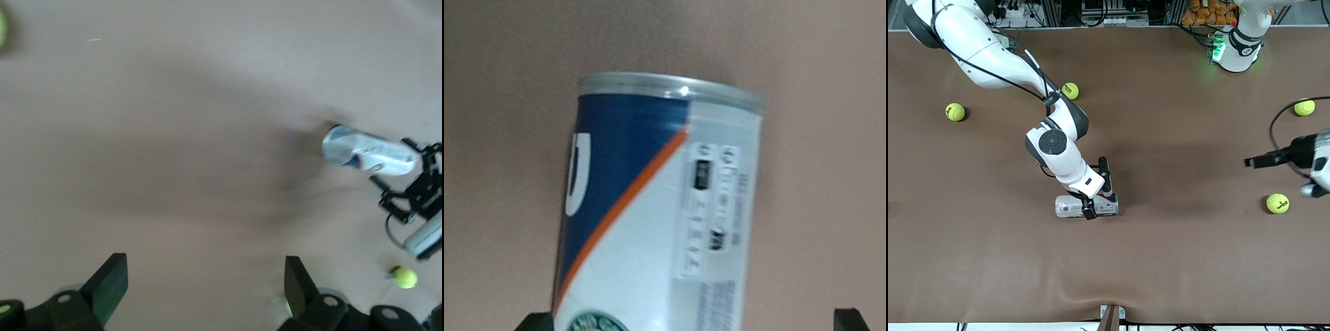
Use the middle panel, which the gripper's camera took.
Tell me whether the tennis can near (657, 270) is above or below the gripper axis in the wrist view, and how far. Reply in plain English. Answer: In end-effector coordinates, the vertical delta from the gripper's pointing axis to the tennis can near (657, 270) is 2.1 cm up.
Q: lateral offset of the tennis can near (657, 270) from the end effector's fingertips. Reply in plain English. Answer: The horizontal offset in the image from the tool tip to the tennis can near (657, 270) is 1.2 cm left.
